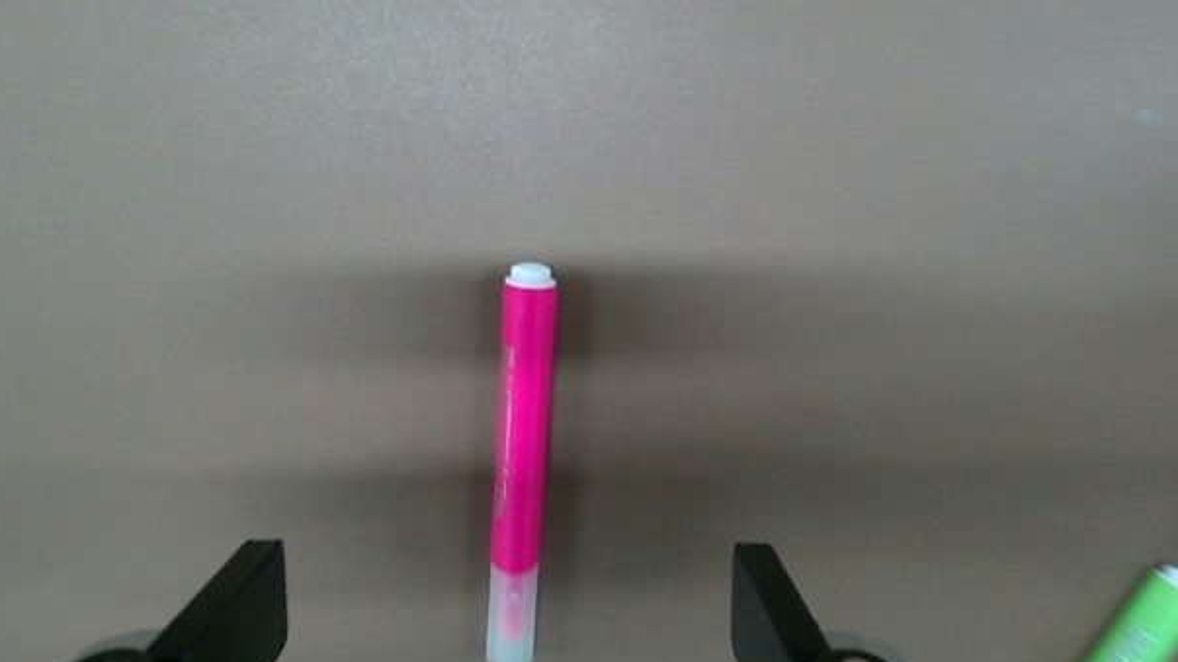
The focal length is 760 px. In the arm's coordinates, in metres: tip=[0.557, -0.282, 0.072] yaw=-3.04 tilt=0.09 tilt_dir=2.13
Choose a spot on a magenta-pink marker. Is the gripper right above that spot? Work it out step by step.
Magenta-pink marker: pixel (528, 305)
Where the gripper would land: (515, 442)
Gap right in the image ~ 0.005 m
Gap up in the image ~ 0.044 m
Image right, in the arm's axes = (cos(yaw), sin(yaw)) = (cos(-3.04), sin(-3.04)) = (-0.995, -0.101)
Image up, in the arm's axes = (-sin(yaw), cos(yaw)) = (0.101, -0.995)
Move = gap right * image right + gap up * image up = 0.005 * (-0.995, -0.101) + 0.044 * (0.101, -0.995) = (-0.001, -0.044) m
Goal = tip + move = (0.557, -0.282) + (-0.001, -0.044) = (0.556, -0.326) m
Length of the move = sqrt((-0.001)**2 + (-0.044)**2) = 0.044 m
Lined up (within 0.02 m)? 0.044 >= 0.02, so no
